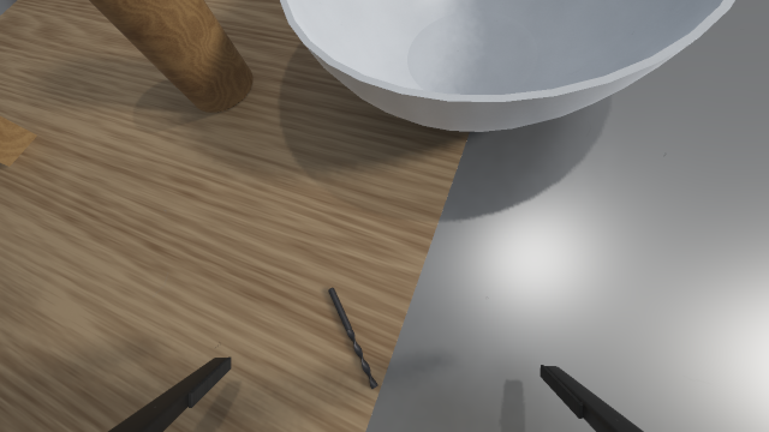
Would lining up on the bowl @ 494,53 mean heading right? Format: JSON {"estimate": true}
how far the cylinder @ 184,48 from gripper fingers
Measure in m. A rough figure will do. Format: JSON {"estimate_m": 0.19}
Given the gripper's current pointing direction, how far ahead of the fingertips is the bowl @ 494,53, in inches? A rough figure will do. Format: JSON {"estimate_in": 3}
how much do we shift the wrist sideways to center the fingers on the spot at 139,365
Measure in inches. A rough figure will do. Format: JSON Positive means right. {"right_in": -5}
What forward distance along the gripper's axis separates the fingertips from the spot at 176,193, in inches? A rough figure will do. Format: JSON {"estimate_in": 3}
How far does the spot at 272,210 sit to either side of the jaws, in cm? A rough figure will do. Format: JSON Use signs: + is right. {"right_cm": -7}
